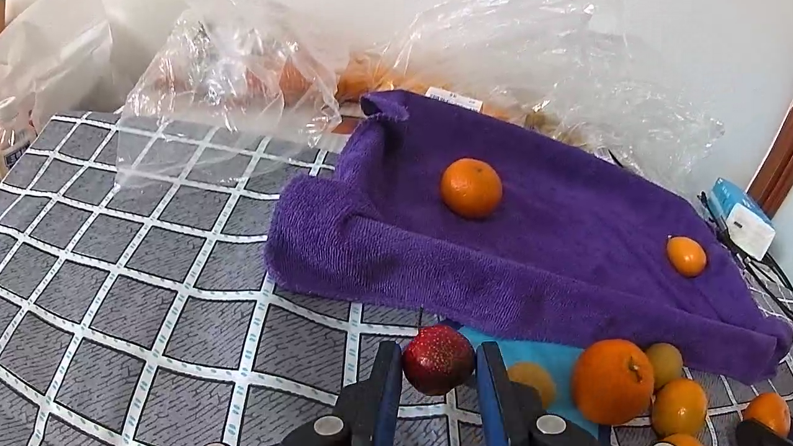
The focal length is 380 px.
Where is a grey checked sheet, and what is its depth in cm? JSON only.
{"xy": [121, 330], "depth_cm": 11.9}
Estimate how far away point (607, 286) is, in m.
0.240
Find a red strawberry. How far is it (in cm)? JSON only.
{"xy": [438, 358], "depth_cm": 11.2}
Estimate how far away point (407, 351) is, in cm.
11.7
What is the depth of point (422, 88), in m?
0.357
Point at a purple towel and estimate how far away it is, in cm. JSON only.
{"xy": [569, 263], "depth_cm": 24.6}
